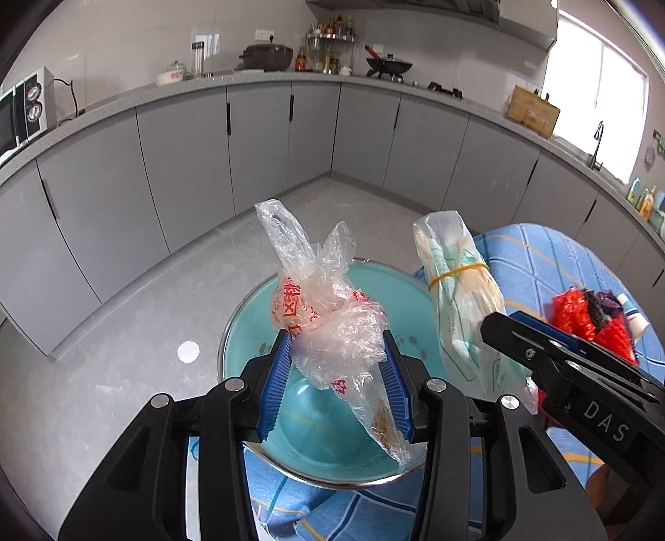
The distance from the camera to pixel [482, 143] exceeds that to pixel [438, 364] by 82 cm.
Seen from the camera, of pixel [357, 187] and pixel [449, 323] the further one is pixel [357, 187].
Pixel [437, 244] lies at roughly 16 cm from the camera.
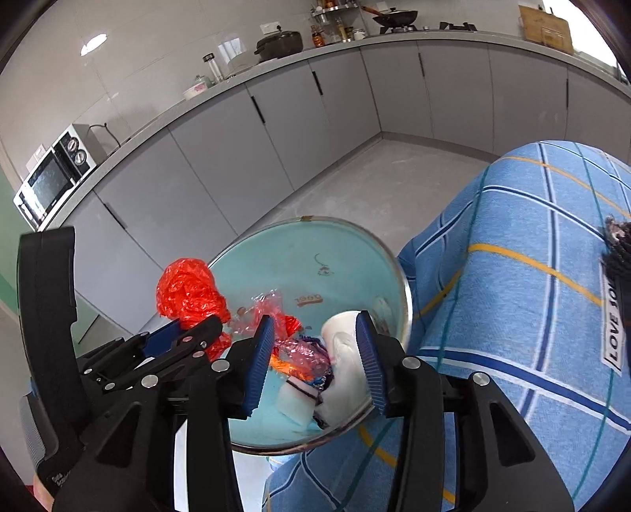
The distance from the camera to pixel [266, 119] exceeds that to pixel [358, 251] by 77 cm.
Seen from the camera, of pixel [270, 434] and pixel [307, 374] the further one is pixel [307, 374].
Pixel [174, 266] lies at roughly 19 cm from the camera.
